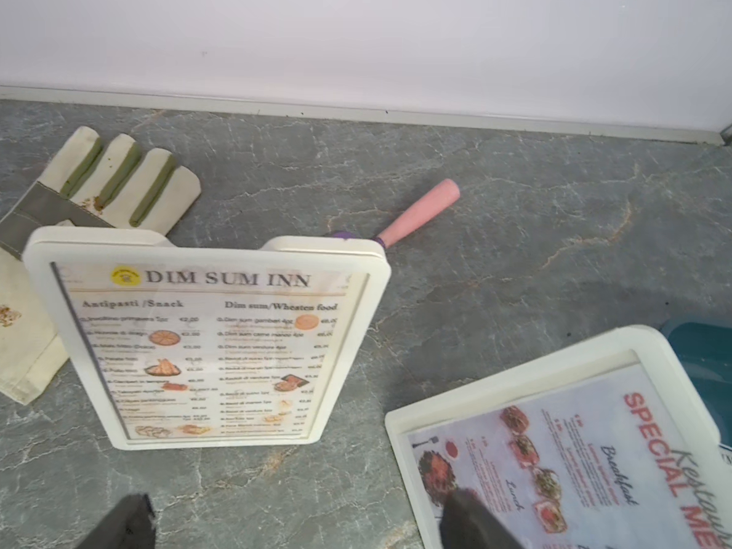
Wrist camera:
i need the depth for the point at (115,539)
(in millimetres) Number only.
69
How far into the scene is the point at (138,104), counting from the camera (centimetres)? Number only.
44.0
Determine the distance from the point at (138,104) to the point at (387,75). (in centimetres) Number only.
29.8
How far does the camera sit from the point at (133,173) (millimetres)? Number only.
398
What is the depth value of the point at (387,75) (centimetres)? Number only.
52.4
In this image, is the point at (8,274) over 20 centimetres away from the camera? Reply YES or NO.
YES.
